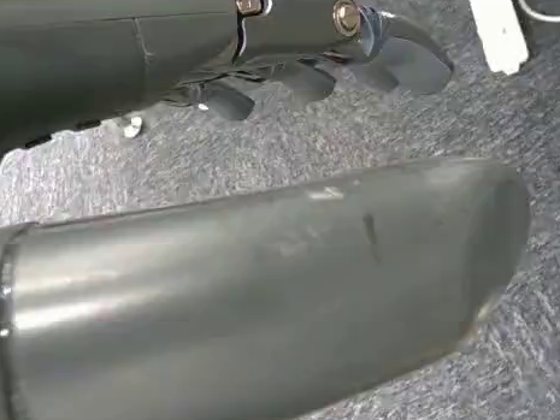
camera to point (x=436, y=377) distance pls 0.603 m
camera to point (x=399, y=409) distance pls 0.610 m
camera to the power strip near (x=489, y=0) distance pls 0.758 m
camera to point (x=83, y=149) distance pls 1.189 m
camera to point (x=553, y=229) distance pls 0.602 m
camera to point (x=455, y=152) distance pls 0.716 m
